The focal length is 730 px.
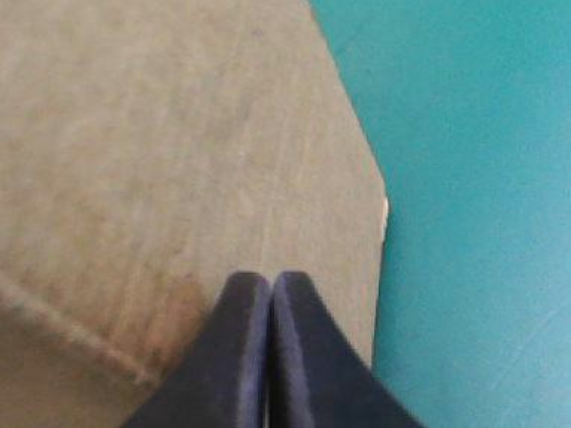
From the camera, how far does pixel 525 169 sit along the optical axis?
24.6cm

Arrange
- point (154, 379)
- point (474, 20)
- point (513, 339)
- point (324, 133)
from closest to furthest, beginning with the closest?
1. point (154, 379)
2. point (324, 133)
3. point (513, 339)
4. point (474, 20)

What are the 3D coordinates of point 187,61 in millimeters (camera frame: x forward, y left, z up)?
(119, 16, 25)

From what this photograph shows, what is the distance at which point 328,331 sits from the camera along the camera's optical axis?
100 mm

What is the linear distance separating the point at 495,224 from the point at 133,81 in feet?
0.544

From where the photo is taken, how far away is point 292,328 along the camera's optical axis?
0.100 metres

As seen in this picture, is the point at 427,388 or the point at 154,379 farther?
the point at 427,388

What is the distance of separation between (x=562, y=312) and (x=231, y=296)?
14.7 cm

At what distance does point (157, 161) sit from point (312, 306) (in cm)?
3.1

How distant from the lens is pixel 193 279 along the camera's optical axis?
11.8 cm

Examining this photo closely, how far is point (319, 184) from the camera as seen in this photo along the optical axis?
181 mm

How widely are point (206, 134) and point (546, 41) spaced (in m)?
0.180

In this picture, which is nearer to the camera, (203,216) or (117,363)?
(117,363)

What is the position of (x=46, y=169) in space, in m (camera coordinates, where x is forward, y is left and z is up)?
(0.088, 0.029, 0.005)

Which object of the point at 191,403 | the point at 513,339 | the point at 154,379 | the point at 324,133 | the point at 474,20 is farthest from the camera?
the point at 474,20

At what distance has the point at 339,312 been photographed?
0.200 m

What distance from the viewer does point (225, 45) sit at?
13.2 centimetres

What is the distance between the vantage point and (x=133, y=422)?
0.078 meters

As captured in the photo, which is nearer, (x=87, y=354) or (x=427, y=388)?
(x=87, y=354)

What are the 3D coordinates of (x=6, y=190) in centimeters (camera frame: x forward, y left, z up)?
(8.2, 3.1, 0.3)

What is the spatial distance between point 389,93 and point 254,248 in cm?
15.3

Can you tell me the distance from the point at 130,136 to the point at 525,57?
0.197m

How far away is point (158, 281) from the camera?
0.109 meters
